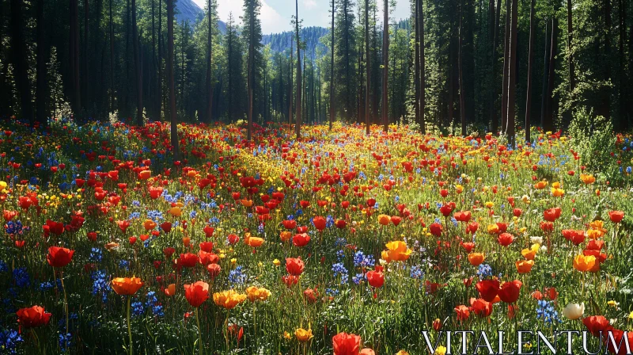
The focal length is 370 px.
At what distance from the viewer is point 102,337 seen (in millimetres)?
2592

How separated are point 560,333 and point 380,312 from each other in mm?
1214

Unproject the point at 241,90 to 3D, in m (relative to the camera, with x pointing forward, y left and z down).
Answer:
(50.72, 10.30, -11.94)

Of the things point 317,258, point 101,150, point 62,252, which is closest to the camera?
point 62,252

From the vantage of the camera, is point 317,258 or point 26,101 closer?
point 317,258

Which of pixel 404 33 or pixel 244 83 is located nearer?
pixel 244 83

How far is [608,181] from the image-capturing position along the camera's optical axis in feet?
24.8

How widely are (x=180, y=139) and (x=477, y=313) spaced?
42.6 feet

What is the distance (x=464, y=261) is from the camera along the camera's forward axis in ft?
13.5

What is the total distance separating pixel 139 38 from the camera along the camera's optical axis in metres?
39.8

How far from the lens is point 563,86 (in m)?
23.7

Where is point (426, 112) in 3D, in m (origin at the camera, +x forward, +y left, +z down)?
(33.44, -9.96, -5.93)

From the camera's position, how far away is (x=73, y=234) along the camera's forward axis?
4.14m

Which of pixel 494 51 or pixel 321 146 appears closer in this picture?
pixel 321 146

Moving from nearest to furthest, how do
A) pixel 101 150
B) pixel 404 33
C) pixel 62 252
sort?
pixel 62 252 → pixel 101 150 → pixel 404 33

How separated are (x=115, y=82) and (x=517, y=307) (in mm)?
44439

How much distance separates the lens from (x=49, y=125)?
13445mm

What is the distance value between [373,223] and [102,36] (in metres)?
40.6

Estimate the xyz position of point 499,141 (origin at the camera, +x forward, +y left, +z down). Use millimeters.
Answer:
(14562, -7248, -1425)

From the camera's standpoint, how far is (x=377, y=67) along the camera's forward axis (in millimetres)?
47125

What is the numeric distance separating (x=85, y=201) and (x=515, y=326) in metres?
6.02

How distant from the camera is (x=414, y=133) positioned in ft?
67.3

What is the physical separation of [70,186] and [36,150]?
12.0ft
